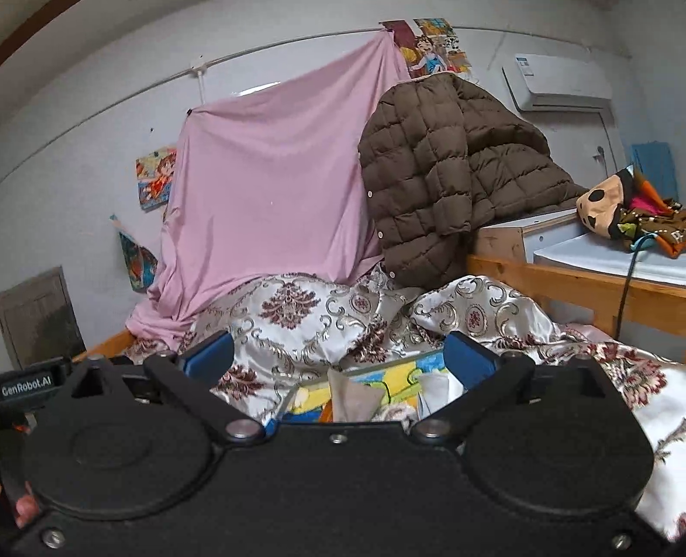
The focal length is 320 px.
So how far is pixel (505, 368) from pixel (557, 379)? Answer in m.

0.017 m

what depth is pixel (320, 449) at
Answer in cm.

5.5 cm

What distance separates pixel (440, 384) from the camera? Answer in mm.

508 mm

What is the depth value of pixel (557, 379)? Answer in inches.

2.9 in

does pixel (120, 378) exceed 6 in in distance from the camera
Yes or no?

no

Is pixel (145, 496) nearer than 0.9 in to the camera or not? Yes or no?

no

